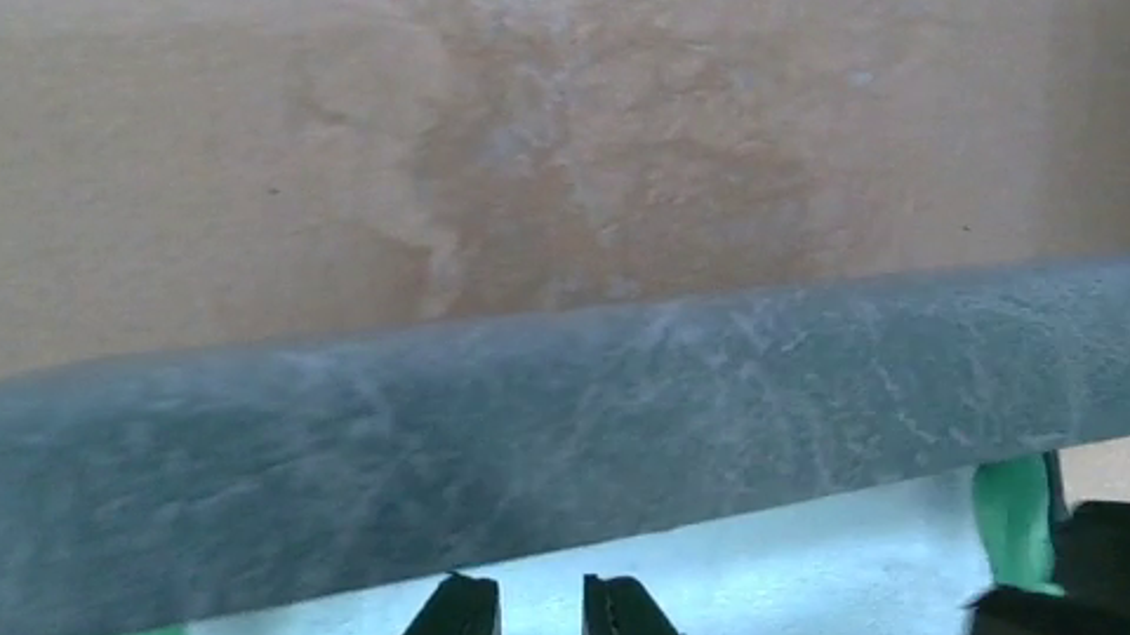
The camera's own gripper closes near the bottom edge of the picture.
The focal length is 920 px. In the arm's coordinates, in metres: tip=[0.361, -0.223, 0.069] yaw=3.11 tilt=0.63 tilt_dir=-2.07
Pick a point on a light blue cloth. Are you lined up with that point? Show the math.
Light blue cloth: at (822, 610)
Going straight down, the gripper lands at: (436, 549)
Gap right in the picture: about 0.065 m
Gap up in the picture: about -0.013 m
Picture right, in the arm's axes = (cos(yaw), sin(yaw)) = (cos(3.11), sin(3.11)) = (-1.000, 0.032)
Picture up, in the arm's axes = (-sin(yaw), cos(yaw)) = (-0.032, -1.000)
Move = gap right * picture right + gap up * picture up = 0.065 * (-1.000, 0.032) + (-0.013) * (-0.032, -1.000) = (-0.065, 0.015) m
Goal = tip + move = (0.361, -0.223) + (-0.065, 0.015) = (0.296, -0.208) m
Distance to move = sqrt((-0.065)^2 + 0.015^2) = 0.067 m
Lined up (within 0.02 m)? 0.067 >= 0.02, so no
